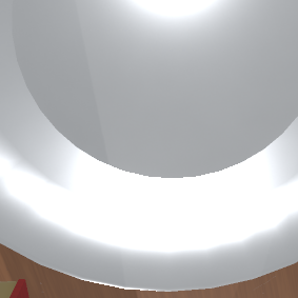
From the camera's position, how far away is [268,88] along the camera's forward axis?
0.226 meters

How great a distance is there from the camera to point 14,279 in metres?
0.283

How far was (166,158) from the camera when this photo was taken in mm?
244

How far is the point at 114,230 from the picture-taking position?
0.250 m

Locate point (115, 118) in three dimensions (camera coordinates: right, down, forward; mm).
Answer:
(-16, -15, 236)

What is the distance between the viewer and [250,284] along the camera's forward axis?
280mm

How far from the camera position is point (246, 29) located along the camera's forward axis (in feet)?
0.705

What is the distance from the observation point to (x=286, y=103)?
0.229 meters

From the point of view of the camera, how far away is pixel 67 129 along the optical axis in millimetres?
240

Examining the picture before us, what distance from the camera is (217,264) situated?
24.9 centimetres

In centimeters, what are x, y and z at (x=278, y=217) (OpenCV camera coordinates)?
(6.5, 3.4, 24.2)
